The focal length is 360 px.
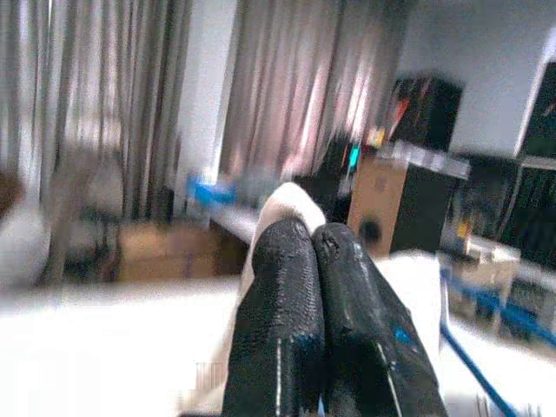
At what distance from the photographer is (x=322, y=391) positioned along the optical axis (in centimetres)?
6.4

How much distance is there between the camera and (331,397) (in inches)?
2.47

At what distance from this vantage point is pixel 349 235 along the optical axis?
0.270ft

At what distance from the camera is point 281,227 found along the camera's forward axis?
8.8 centimetres

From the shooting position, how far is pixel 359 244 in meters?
0.079

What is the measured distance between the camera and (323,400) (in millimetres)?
64
